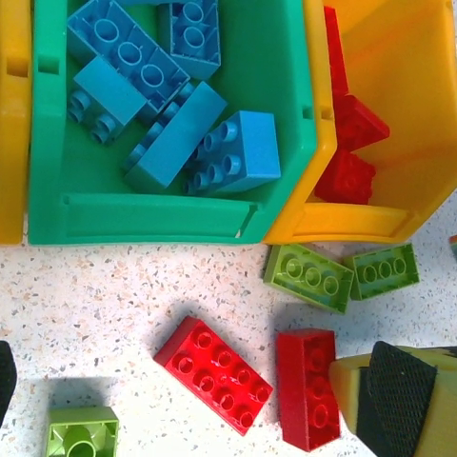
Prompt: Placing a thin print of this photo face up on a lightbox and looking down, which side would the green bin @ (149, 214) appear on: right or left?
(A) right
(B) left
Response: (B) left

Prompt: To widen the gap between the small lime block @ (82, 436) and the studded red brick @ (215, 373) by moving only the small lime block @ (82, 436), should it be shoved right or left in the image?
(A) left
(B) right
Response: (A) left

Prompt: Cutting the print down the middle and keeping only the left piece, would you still have most of the orange bin @ (415, 114)?
(A) no
(B) yes
Response: (A) no

